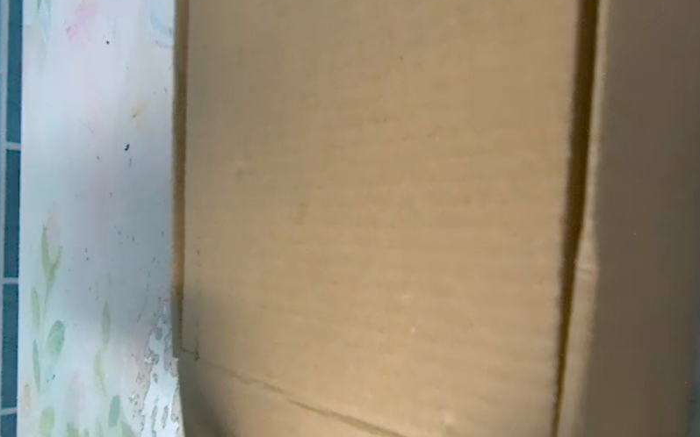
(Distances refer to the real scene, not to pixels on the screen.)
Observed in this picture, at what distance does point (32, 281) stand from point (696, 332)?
583mm

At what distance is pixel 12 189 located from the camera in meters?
0.68

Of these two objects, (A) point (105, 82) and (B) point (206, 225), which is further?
(A) point (105, 82)

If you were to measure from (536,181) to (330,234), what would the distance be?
2.23 inches

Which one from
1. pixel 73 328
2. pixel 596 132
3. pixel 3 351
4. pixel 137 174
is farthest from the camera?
pixel 3 351

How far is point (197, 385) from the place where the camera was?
0.20 m

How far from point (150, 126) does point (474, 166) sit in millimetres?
304

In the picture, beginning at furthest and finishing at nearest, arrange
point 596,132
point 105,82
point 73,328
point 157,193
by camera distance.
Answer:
point 73,328
point 105,82
point 157,193
point 596,132

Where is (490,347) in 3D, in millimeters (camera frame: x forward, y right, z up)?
(99, 25, -21)

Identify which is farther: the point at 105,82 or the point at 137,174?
the point at 105,82

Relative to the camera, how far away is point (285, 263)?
0.503ft

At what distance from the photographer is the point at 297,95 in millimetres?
151

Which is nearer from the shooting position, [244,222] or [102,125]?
[244,222]

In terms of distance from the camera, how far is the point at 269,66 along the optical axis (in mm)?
162

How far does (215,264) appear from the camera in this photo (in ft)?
0.60

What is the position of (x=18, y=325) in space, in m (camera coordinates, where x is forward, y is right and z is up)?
(0.677, -0.330, -0.108)

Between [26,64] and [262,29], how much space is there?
52.5 centimetres

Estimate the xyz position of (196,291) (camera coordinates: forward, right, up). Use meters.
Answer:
(0.194, -0.045, -0.023)

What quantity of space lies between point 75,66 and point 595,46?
0.47m

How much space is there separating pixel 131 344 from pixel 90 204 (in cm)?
11.5

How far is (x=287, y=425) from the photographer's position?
0.496ft

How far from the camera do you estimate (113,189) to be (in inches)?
16.65

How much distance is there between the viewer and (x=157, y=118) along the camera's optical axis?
1.214 ft
